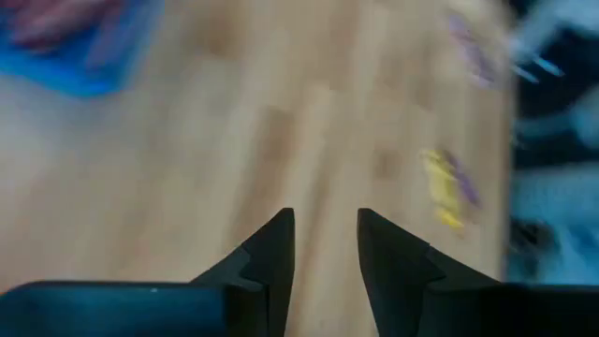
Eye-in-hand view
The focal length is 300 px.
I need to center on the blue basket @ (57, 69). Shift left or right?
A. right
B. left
B.
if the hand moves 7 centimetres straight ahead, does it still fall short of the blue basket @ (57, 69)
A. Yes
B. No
A.
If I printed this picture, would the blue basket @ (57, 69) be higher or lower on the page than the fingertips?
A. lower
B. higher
B.
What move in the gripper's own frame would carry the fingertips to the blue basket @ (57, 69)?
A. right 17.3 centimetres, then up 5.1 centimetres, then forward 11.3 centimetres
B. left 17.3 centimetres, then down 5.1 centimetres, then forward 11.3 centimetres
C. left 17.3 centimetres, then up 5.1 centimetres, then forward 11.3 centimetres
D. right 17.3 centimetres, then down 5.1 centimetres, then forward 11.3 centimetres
C.
